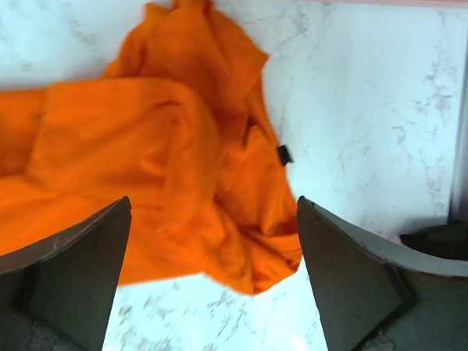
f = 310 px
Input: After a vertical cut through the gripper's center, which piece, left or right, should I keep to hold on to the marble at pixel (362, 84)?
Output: Right.
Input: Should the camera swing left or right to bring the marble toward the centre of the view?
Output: Right.
